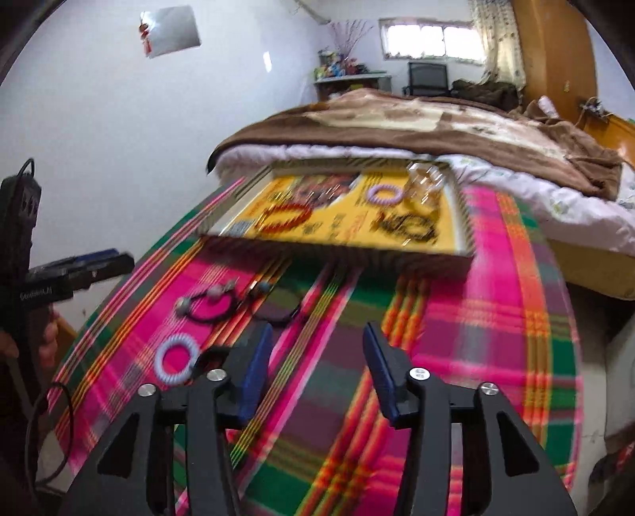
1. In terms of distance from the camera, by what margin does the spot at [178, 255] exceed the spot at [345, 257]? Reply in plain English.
From the camera, the spot at [178, 255] is more distant than the spot at [345, 257] by 0.093 m.
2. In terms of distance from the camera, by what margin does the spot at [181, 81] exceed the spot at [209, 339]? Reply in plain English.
From the camera, the spot at [181, 81] is more distant than the spot at [209, 339] by 0.801 m.
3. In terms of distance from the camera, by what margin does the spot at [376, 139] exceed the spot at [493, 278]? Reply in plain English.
From the camera, the spot at [376, 139] is more distant than the spot at [493, 278] by 0.470 m.
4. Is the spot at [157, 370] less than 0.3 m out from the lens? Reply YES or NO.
YES
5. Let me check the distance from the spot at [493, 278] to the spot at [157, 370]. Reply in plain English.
The 3D distance between the spot at [493, 278] and the spot at [157, 370] comes to 0.335 m.
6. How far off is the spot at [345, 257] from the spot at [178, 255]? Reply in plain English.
The spot at [345, 257] lies at a distance from the spot at [178, 255] of about 0.250 m.
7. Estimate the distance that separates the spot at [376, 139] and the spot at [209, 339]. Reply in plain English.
A straight line from the spot at [376, 139] to the spot at [209, 339] would be 0.710 m long.
